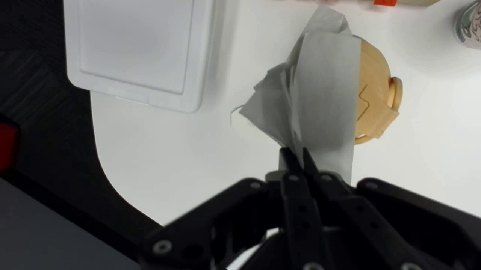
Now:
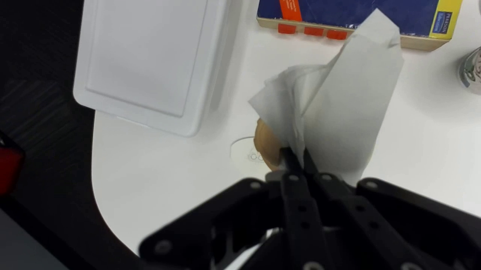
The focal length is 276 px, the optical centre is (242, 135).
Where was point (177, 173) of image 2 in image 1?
[181, 144]
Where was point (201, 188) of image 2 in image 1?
[206, 156]
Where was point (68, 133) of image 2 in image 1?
[60, 103]
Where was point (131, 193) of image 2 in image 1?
[138, 165]
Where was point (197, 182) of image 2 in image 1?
[201, 150]
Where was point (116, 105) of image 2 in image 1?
[114, 86]
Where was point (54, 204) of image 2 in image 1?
[59, 174]
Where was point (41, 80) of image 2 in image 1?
[20, 50]
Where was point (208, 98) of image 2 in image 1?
[207, 73]
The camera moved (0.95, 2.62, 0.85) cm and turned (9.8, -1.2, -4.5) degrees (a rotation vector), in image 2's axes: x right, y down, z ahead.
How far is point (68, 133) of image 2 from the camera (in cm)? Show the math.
Match in image 1: (60, 103)
Lens distortion: small
With the camera's turn undone = (60, 103) rotated by (-9.8, 1.2, 4.5) degrees = (71, 137)
Parallax in y = 137 - 133 = 4 px, too small to triangulate
Estimated depth: about 156.9 cm
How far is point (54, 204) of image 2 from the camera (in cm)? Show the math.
Match in image 1: (59, 174)
Lens distortion: small
With the camera's turn undone = (59, 174) rotated by (-9.8, 1.2, 4.5) degrees = (57, 208)
Parallax in y = 208 - 204 = 4 px, too small to triangulate
Estimated depth: about 167.4 cm
